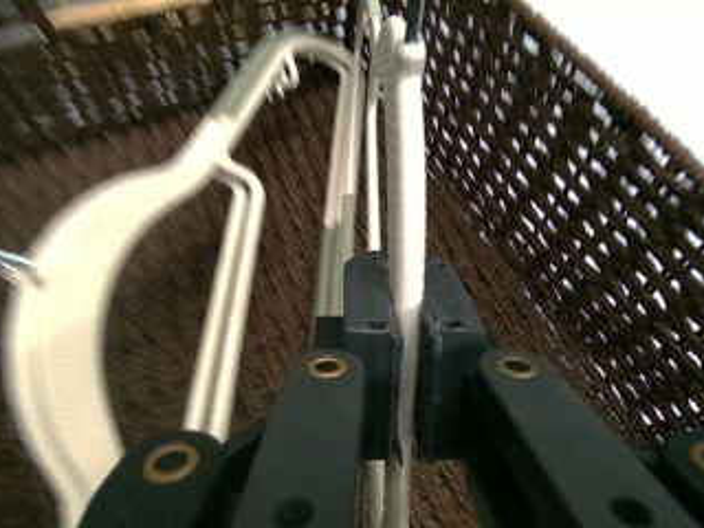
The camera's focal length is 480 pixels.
Prompt: Given 11 cm, is pixel (130, 53) nearer the camera than that?
Response: No.

Prompt: Is it pixel (139, 71) or pixel (190, 394) that's farther from the camera?
Response: Pixel (139, 71).

Prompt: Find the real distance, not the image one, between the basket wall near (606, 221) and pixel (130, 53). In cm, please. A rough figure will do.
Response: ~25 cm.

Prompt: Quick one: pixel (608, 361) or the basket wall near (606, 221), which is farther out from the camera?
Response: Pixel (608, 361).

Prompt: Pixel (183, 95) is how far from the camera? In cm, please. A rough figure will do.
Response: ~29 cm.

Prompt: For this image, determine the depth of pixel (95, 104). In cm, please. A rough figure will do.
Response: ~26 cm.

Prompt: How far is pixel (454, 425) from where the picture was taken? In cm, please. A rough figure will do.
Response: ~8 cm.

